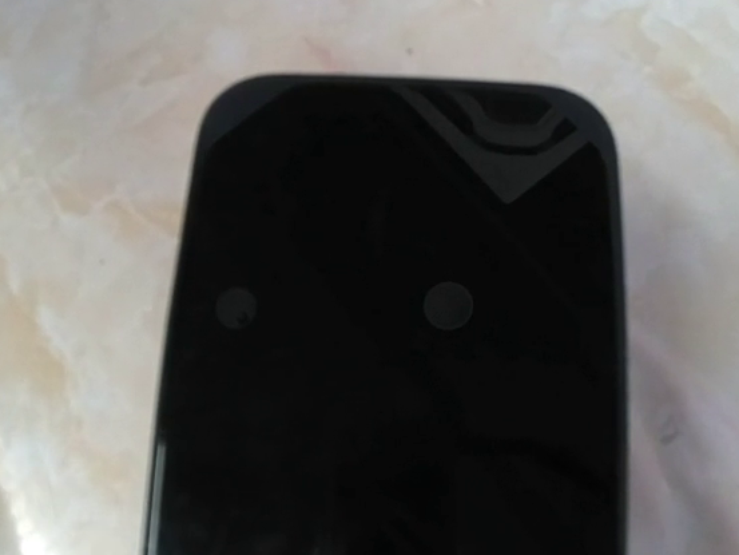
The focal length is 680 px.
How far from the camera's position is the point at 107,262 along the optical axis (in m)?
0.171

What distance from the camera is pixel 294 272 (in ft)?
0.338

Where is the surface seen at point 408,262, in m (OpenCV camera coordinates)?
(0.006, -0.002, 0.103)

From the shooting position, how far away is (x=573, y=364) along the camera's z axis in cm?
9.8

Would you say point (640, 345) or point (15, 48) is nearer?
point (640, 345)

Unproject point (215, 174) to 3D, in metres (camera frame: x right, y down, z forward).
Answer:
(-0.025, -0.017, 0.108)

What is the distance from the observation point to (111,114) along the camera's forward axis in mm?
186

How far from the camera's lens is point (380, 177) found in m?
0.107

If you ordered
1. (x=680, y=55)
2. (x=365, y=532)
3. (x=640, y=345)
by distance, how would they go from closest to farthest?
(x=365, y=532) < (x=640, y=345) < (x=680, y=55)

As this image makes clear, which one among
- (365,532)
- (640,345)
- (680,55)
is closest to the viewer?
(365,532)

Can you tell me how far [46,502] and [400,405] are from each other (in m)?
0.105

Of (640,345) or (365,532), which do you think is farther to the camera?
(640,345)

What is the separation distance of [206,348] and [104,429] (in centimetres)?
7.5

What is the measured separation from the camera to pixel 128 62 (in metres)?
0.192

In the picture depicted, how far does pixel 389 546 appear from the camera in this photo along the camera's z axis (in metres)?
0.092

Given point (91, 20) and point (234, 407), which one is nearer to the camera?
point (234, 407)

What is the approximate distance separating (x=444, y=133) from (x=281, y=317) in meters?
0.040

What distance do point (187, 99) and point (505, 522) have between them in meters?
0.146

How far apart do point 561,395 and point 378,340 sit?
0.028m

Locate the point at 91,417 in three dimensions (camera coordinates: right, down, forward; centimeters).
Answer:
(-6.8, 3.4, 15.8)

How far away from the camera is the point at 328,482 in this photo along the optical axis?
94mm

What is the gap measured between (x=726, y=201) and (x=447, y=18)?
0.096 metres

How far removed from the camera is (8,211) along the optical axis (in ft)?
0.579
